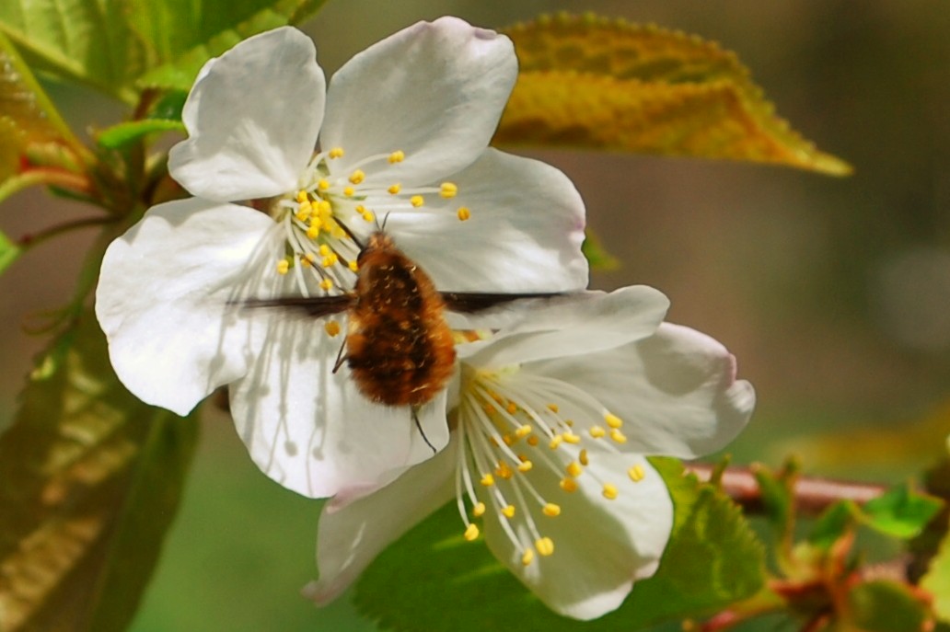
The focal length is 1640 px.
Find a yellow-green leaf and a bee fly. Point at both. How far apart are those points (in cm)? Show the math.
Yellow-green leaf: at (643, 95), depth ≈ 13.3 cm
Bee fly: at (395, 325), depth ≈ 11.3 cm
Gap across the image ≈ 2.7 cm
Depth gap = 13.3 − 11.3 = 2.0 cm
Straight-line distance = √(gap across the image² + depth gap²) = √(2.7² + 2.0²) = 3.4 cm
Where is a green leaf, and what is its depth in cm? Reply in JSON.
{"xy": [501, 601], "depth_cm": 12.3}
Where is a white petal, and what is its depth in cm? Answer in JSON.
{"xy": [324, 416], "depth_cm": 11.5}
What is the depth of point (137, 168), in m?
0.127
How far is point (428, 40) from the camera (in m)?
0.110
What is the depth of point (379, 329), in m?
0.113
